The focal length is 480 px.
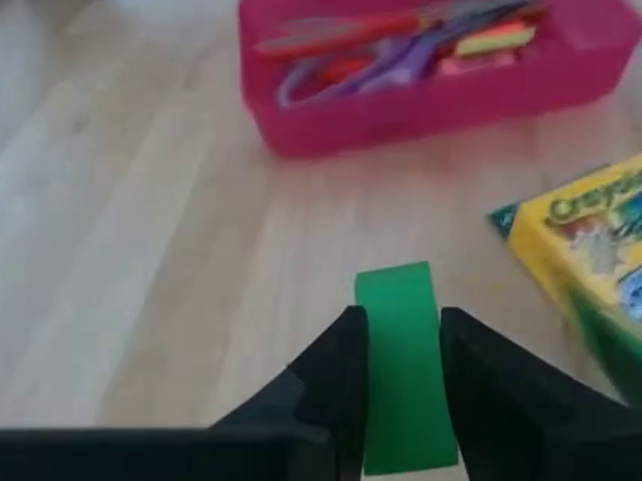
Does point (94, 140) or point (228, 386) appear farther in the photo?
point (94, 140)

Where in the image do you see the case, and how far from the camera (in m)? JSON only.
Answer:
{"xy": [437, 57], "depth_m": 0.291}

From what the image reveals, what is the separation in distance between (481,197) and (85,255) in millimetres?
204

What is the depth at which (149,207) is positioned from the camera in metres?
0.271

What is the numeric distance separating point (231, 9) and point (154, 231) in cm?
22.3

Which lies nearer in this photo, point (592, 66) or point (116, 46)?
point (592, 66)

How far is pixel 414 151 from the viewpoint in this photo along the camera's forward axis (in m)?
0.263

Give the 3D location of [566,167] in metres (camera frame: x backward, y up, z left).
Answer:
(-0.237, 0.038, -0.126)

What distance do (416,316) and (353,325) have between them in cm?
2.0

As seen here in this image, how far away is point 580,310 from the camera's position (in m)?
0.175

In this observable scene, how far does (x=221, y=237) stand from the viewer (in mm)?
249

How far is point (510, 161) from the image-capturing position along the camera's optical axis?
24.6 centimetres

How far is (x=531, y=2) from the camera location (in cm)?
30.5

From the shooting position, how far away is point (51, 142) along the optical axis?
1.059 feet

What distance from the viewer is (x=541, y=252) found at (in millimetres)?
188

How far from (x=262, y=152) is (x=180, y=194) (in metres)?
0.051

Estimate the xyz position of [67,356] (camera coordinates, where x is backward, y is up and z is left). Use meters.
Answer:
(-0.223, -0.052, 0.112)

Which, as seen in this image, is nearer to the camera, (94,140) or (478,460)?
(478,460)
